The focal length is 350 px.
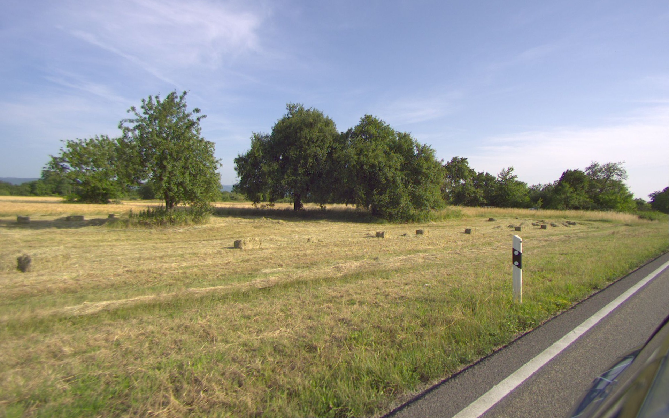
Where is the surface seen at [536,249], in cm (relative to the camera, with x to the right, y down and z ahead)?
(896, 188, 1499)

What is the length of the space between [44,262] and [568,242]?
21506 mm

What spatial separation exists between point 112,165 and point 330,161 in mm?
19241

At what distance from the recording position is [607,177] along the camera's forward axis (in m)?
70.8

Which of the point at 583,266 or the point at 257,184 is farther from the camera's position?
the point at 257,184

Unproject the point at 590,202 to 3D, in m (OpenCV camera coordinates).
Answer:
(48.20, -0.38, 64.11)

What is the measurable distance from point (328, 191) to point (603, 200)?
6189 cm

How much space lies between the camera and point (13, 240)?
42.5ft

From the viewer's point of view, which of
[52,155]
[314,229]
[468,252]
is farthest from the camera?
[52,155]

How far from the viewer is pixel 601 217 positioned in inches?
1668

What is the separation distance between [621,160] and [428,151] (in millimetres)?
60425

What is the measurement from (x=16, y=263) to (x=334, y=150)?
1112 inches

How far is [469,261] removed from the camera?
1197 centimetres

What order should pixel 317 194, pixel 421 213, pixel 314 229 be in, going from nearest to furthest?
pixel 314 229
pixel 421 213
pixel 317 194

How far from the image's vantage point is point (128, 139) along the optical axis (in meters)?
16.9

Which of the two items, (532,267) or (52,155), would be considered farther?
(52,155)

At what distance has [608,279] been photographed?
7624 millimetres

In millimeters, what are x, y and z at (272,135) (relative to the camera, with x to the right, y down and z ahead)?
(-6442, -7490, 38766)

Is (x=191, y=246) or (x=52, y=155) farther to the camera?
(x=52, y=155)

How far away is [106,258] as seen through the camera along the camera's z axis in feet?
31.5

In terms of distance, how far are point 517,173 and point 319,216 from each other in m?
54.7

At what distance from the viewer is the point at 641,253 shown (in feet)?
36.9

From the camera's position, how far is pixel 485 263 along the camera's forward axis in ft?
35.1
